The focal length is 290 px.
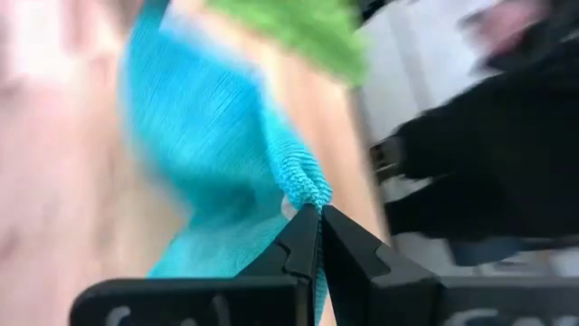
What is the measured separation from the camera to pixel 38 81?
0.29m

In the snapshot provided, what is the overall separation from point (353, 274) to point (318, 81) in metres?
0.46

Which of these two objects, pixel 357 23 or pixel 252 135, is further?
pixel 357 23

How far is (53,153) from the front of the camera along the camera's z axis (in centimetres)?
27.7

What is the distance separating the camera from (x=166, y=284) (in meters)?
0.04

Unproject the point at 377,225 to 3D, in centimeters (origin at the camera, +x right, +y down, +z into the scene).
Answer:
(13.7, 9.5, 46.9)

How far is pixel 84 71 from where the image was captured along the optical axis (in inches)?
12.24

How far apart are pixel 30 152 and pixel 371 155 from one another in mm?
436

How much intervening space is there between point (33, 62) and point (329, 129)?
37.1 centimetres

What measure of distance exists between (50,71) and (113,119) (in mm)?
73

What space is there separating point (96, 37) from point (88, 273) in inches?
9.97

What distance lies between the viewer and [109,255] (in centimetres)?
27.7

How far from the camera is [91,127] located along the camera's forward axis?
300 mm

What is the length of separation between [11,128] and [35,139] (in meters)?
0.02

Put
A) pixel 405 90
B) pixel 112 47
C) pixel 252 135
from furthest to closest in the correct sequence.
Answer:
pixel 405 90
pixel 112 47
pixel 252 135

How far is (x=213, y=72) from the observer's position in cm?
17.8

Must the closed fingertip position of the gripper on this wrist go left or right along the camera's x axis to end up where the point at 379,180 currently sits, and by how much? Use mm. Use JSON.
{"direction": "right", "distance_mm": 136}

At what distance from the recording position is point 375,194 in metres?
0.49

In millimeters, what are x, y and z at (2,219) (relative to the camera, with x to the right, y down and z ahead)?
(-245, 45, 246)

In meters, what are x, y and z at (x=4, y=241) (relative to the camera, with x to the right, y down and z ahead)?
(-0.241, 0.063, 0.243)

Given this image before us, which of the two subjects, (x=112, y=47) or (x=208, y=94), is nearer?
(x=208, y=94)

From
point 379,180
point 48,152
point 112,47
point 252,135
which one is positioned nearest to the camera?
point 252,135

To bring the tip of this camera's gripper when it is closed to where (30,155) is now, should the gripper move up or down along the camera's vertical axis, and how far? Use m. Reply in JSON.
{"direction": "up", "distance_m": 0.029}

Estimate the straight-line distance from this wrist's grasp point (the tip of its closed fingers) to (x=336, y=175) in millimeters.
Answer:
349

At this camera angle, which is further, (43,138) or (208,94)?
(43,138)

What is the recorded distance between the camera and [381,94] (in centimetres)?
200.3

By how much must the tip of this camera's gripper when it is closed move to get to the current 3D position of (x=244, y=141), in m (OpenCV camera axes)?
(-0.038, -0.033, 0.063)
